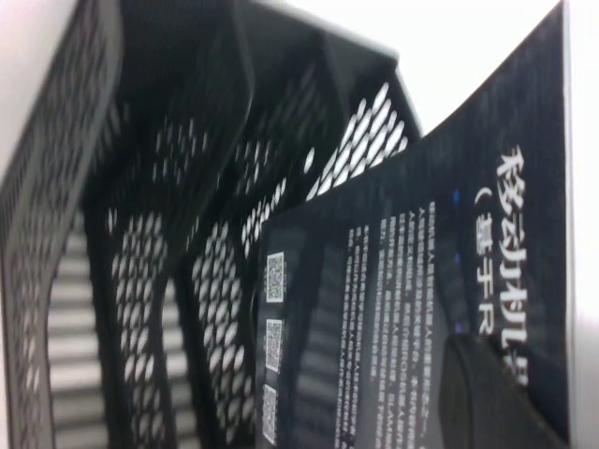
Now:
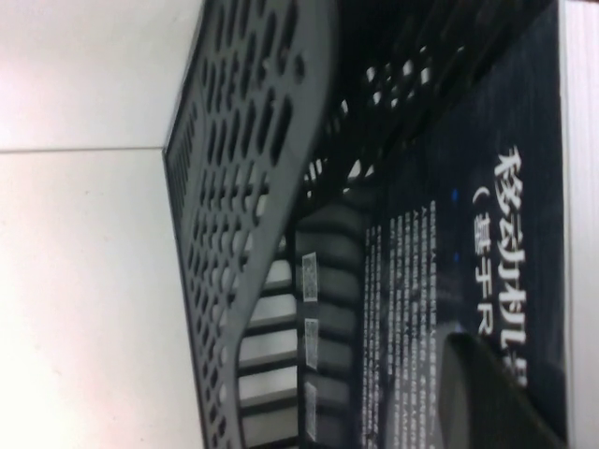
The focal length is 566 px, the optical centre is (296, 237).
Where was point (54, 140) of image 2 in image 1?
out of view
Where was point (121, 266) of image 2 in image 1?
out of view
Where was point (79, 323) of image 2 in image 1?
out of view
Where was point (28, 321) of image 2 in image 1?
out of view
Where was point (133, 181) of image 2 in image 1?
out of view
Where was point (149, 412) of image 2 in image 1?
out of view
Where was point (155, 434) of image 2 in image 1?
out of view
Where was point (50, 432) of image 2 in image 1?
out of view
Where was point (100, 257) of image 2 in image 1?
out of view
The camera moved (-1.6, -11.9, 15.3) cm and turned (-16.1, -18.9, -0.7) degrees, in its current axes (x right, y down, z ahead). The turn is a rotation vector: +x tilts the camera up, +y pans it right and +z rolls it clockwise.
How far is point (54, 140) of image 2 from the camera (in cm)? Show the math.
Match in image 1: out of view, so can't triangulate
Estimated depth ≈ 38.3 cm
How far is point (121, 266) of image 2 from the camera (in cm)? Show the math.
Match in image 1: out of view, so can't triangulate
Estimated depth ≈ 38.0 cm
